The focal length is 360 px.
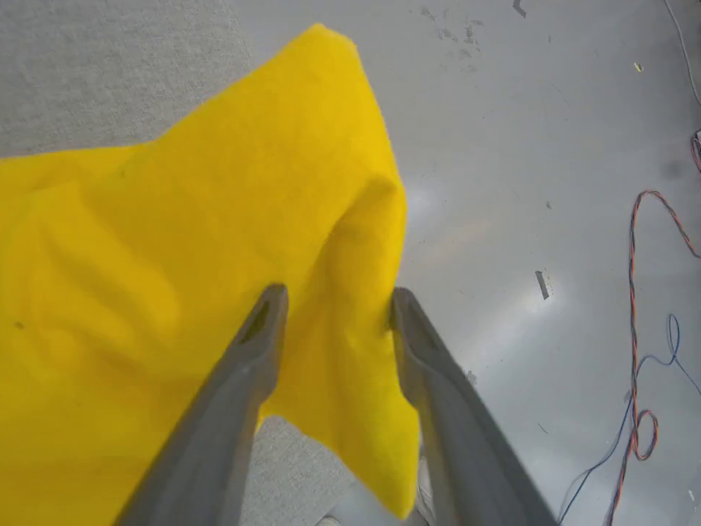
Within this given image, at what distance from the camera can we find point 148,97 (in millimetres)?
165

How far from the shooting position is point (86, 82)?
0.150 m

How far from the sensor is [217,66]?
18.9 centimetres

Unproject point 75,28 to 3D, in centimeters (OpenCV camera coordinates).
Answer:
(-12.3, -10.6, 14.8)

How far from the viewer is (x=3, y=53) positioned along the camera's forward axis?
0.132m

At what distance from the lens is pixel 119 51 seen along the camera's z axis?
0.522ft

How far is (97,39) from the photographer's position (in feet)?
0.504

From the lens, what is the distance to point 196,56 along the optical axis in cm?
18.3

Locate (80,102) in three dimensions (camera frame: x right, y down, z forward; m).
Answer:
(-0.119, -0.071, 0.148)

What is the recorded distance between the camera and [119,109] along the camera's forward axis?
6.18 inches

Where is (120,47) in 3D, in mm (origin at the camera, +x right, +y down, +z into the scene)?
(-109, -102, 159)

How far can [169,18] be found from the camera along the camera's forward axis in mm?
176
